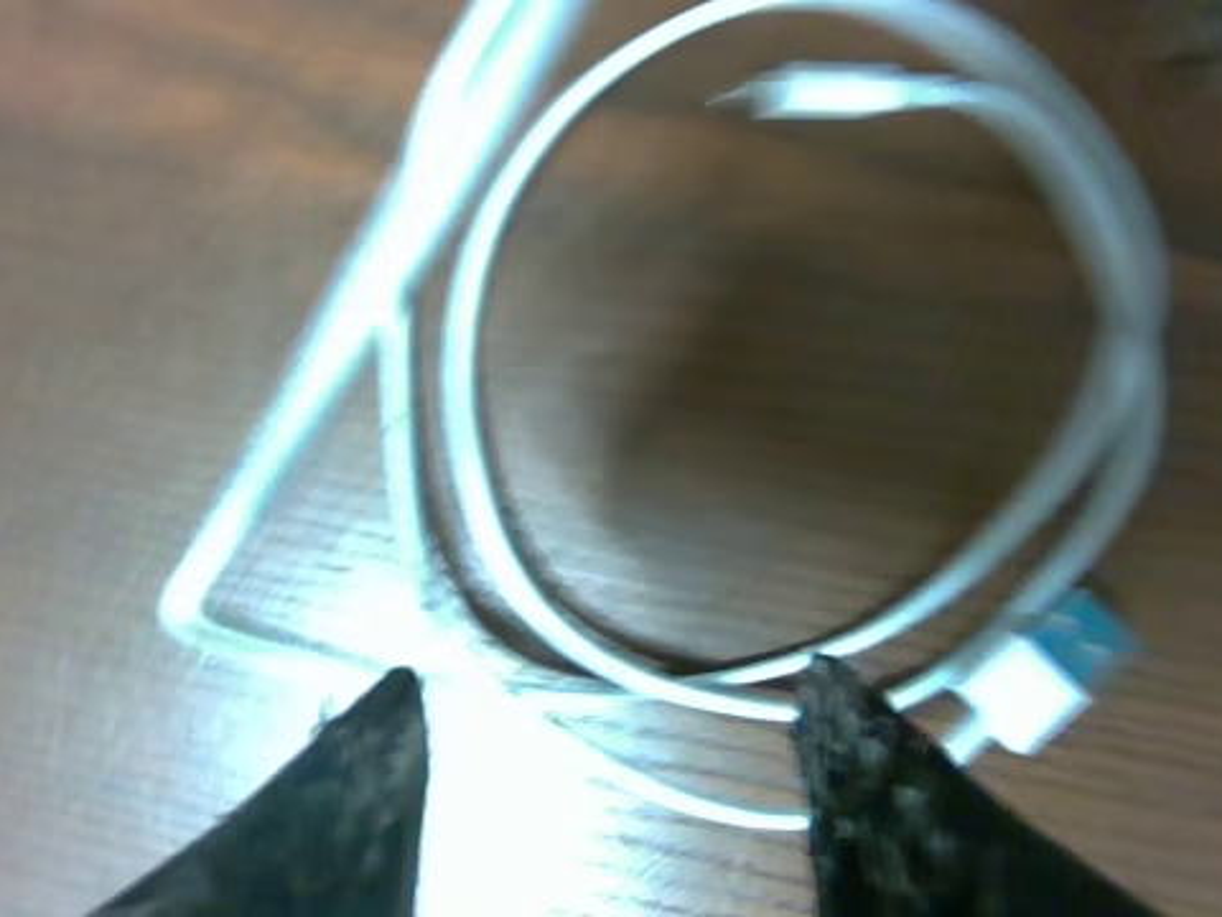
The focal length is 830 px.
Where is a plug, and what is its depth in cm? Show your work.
Location: (1042, 673)
Endpoints: (988, 728), (1109, 607)
Apparent size = sqrt((1109 - 988)^2 + (728 - 607)^2) = 171 px
True size: about 2.8 cm
Depth = focal length * true size / apparent size = 830 * 2.8 / 171 = 13.6 cm
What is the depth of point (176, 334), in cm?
14.2
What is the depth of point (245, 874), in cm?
5.7
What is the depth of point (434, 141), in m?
0.13
